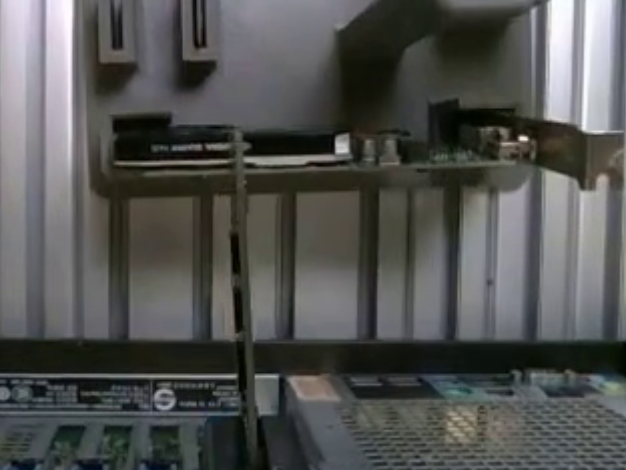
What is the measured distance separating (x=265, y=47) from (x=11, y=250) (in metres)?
0.152

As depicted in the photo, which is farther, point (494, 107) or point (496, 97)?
point (496, 97)

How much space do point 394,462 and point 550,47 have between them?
0.230 meters

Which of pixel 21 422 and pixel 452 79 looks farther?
pixel 452 79

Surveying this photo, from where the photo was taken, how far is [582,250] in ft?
1.337

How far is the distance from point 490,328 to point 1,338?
233 millimetres

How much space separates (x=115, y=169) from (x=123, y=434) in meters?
0.114

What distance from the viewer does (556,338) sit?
0.408 meters

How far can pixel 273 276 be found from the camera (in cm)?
38.0

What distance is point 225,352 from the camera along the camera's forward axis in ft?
1.190

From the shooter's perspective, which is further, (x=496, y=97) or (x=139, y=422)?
(x=496, y=97)

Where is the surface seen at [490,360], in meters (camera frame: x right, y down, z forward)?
(0.081, 0.058, 0.383)

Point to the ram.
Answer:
[241, 264]

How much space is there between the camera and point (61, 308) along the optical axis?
36.2 centimetres

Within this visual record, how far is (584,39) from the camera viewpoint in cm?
40.0

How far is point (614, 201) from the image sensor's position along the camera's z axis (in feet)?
1.341

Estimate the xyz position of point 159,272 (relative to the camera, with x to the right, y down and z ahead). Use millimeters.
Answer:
(-73, 18, 370)

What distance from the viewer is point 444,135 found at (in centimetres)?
36.4

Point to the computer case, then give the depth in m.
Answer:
(452, 444), 0.280 m
